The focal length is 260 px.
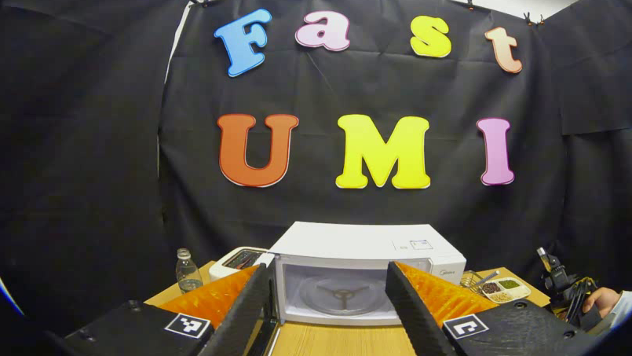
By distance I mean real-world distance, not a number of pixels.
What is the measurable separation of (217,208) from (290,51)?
29.74 inches

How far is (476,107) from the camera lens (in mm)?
821

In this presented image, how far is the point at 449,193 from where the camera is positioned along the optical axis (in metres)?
0.847

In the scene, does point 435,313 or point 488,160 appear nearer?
point 435,313

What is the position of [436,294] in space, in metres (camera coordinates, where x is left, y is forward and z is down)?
(-0.058, 0.102, 0.068)

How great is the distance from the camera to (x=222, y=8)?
0.868 meters

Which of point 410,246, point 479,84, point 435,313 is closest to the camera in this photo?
point 435,313

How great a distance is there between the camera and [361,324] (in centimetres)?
48.7

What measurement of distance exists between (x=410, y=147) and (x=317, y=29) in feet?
2.165

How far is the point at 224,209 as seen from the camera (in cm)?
91.3

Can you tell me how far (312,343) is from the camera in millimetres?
441

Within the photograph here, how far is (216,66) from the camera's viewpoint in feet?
2.936

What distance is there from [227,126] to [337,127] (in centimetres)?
42.0

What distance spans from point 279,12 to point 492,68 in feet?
3.237

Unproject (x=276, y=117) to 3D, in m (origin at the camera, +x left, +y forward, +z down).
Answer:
(0.148, 0.891, -0.251)

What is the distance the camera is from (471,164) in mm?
828

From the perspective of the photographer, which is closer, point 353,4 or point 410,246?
point 410,246

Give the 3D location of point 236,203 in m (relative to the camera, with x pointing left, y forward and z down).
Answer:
(0.300, 0.911, 0.115)

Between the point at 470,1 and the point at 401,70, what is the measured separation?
693 mm

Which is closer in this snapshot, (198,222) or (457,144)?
(457,144)

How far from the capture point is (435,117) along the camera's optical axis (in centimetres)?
85.0

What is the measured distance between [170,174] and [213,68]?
20.65 inches

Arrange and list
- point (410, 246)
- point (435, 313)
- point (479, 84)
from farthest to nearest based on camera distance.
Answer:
point (479, 84) → point (410, 246) → point (435, 313)
